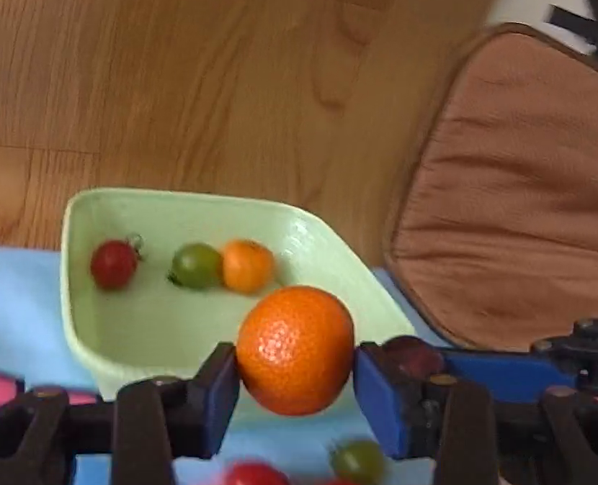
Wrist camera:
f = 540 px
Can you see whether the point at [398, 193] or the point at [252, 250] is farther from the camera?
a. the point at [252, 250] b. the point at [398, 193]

b. the point at [398, 193]

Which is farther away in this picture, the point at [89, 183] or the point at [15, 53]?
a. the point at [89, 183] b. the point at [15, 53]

a. the point at [89, 183]

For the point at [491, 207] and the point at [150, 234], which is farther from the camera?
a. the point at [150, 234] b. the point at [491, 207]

b. the point at [491, 207]

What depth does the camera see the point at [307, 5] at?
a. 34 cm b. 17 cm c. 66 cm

a. 34 cm

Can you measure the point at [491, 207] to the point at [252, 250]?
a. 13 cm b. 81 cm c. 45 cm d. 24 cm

d. 24 cm

